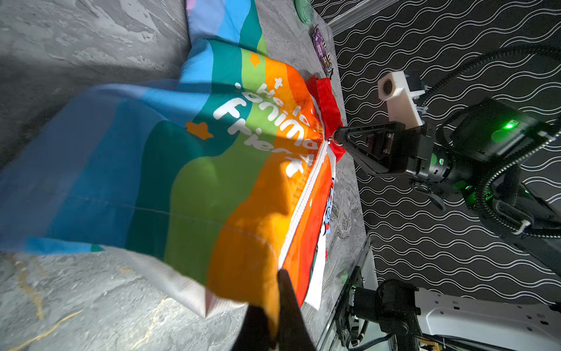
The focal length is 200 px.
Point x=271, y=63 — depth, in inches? Approximately 10.1 inches.
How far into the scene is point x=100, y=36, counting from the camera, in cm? It's roughly 15.7 centimeters from the lens.
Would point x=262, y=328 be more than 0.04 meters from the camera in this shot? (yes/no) yes
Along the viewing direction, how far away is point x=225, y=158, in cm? Close to 13.9 centimeters.
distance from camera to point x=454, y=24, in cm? About 54.4 centimeters.
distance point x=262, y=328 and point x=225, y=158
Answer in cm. Roughly 9.9 centimeters in a straight line.
